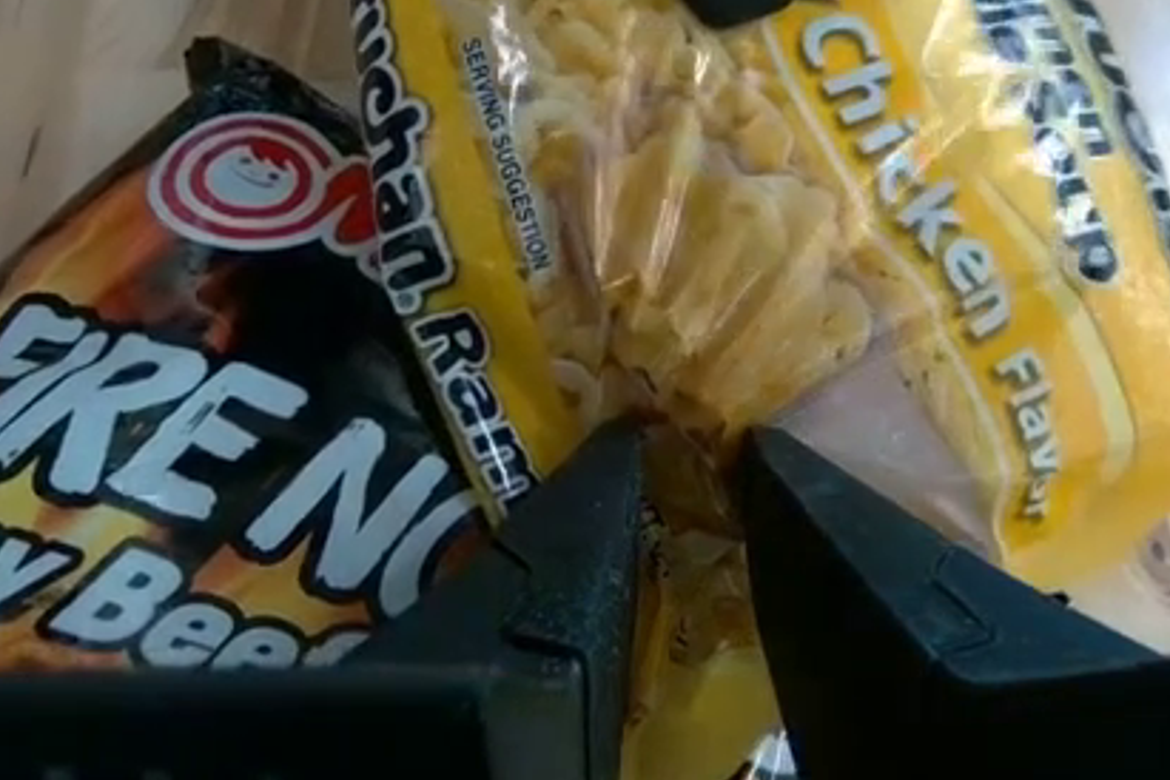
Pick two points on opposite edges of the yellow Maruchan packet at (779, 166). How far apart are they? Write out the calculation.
True size ≈ 9.0 cm
Opposite edges: (456, 298), (1104, 35)
Size in the image = sqrt((1104 - 456)^2 + (298 - 35)^2) = 699 px
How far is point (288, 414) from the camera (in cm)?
11.0
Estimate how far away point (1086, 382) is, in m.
0.108
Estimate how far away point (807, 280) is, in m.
0.104
